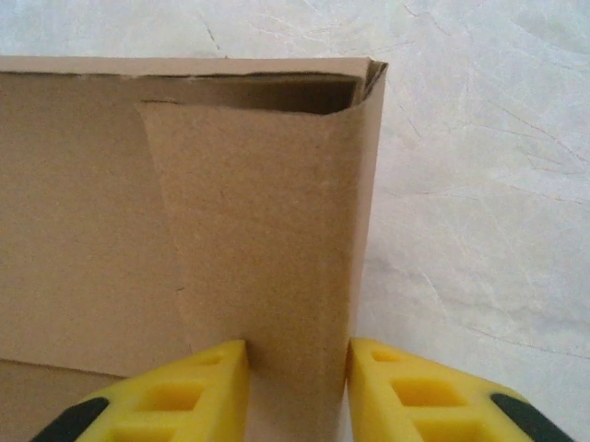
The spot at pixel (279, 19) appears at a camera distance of 22 centimeters.
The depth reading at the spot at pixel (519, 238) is 18 centimeters.
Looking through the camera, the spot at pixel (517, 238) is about 18 centimeters away.
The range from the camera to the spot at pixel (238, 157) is 7 centimeters.
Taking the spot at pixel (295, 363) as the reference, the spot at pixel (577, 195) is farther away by 8 centimeters.
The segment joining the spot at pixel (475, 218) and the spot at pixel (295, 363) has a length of 14 centimeters.
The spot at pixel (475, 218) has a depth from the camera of 19 centimeters.
